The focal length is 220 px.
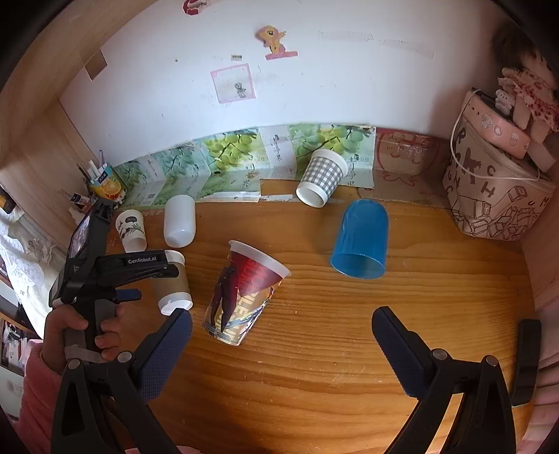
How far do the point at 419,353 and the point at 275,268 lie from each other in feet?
0.628

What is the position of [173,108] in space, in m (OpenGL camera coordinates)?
(-0.222, 0.283, -0.331)

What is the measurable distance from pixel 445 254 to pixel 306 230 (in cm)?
23.4

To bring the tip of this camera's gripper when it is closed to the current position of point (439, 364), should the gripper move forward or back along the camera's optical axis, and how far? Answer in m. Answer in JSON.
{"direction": "back", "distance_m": 0.073}

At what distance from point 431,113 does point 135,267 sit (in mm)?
471

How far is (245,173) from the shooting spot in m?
0.454

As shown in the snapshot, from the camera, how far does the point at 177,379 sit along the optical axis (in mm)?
247

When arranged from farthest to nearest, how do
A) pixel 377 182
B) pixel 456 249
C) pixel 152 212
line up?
1. pixel 152 212
2. pixel 377 182
3. pixel 456 249

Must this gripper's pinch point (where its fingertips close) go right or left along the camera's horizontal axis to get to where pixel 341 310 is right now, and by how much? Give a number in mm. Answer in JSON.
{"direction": "right", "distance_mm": 75}

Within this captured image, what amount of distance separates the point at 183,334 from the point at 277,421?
20.7 cm

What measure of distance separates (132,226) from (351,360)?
0.457 m

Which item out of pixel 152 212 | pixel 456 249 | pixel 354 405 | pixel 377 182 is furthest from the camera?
pixel 152 212

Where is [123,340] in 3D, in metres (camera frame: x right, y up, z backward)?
(-0.298, -0.175, -0.292)

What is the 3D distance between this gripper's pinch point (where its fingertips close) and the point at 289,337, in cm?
15.4

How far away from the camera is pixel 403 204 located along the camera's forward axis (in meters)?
0.333

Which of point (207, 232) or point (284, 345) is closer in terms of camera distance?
point (284, 345)

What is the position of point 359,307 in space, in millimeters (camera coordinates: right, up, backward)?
(101, -79, -263)

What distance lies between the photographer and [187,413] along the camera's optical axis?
8.52 inches

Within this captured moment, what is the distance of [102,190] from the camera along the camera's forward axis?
1.473 feet

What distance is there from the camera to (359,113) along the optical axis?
0.294 metres

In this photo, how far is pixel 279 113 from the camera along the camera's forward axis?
328 millimetres

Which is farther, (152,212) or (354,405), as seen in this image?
(152,212)

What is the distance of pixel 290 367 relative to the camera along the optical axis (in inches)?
9.40

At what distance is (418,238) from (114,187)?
0.755 m

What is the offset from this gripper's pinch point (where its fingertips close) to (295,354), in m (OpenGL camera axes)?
(0.015, -0.099, -0.118)

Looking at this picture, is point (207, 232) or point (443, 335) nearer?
point (443, 335)

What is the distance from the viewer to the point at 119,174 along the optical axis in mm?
528
